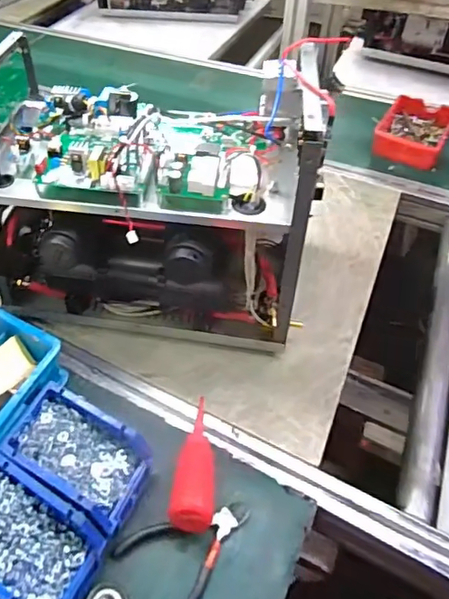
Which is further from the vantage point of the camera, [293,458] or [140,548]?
[293,458]

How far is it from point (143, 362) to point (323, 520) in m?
0.307

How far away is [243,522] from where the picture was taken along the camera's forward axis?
67.7 cm

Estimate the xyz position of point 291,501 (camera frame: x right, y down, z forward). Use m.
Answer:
(0.069, 0.222, 0.688)

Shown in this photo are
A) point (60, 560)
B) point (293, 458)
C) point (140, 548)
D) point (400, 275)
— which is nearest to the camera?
point (60, 560)

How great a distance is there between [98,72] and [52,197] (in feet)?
3.417

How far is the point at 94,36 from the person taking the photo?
1613mm

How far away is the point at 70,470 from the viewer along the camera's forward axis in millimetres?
651

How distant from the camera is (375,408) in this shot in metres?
1.086

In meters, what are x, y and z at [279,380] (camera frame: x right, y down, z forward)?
(0.074, 0.108, 0.828)

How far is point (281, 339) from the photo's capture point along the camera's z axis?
80.1 cm

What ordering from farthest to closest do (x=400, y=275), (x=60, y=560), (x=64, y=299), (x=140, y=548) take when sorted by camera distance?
(x=400, y=275) > (x=64, y=299) > (x=140, y=548) > (x=60, y=560)

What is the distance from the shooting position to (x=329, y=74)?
1311mm

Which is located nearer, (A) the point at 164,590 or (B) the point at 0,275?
(A) the point at 164,590

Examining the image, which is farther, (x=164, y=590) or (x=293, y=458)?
(x=293, y=458)

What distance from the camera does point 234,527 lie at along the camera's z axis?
2.206 feet

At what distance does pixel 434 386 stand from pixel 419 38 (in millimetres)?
995

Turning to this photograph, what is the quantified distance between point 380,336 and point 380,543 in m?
1.302

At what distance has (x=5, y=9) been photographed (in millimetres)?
1686

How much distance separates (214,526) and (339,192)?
0.686 metres

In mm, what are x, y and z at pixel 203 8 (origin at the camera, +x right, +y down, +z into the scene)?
(-65, -981, 1584)

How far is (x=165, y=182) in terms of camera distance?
2.054 ft

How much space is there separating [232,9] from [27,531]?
63.04 inches
